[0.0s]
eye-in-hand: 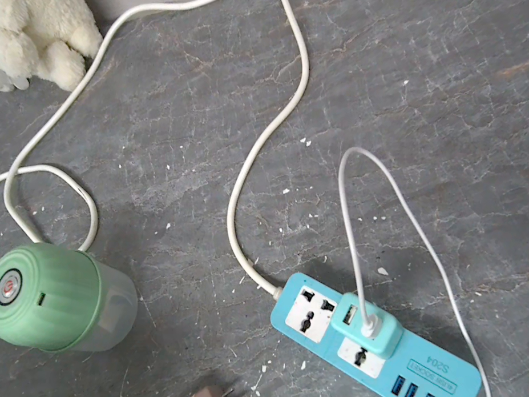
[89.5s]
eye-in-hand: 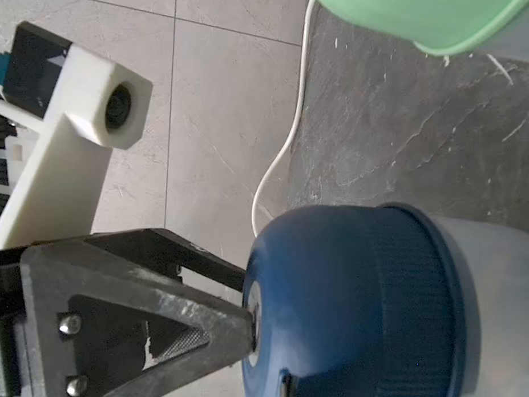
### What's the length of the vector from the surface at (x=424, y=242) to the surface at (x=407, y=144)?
15.1 cm.

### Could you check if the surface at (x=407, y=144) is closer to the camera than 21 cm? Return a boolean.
False

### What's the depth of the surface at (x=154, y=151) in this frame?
62.0 cm.

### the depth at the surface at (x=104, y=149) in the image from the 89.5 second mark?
17.8 cm.

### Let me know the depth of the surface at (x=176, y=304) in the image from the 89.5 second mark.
13.3 cm.

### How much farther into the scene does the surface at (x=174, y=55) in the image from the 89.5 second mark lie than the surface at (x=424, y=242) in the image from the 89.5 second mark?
49.5 cm.

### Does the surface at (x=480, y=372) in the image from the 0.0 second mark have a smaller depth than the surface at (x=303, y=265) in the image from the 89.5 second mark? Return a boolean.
False

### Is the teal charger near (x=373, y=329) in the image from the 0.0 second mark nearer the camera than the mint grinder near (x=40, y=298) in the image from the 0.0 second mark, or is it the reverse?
The teal charger.

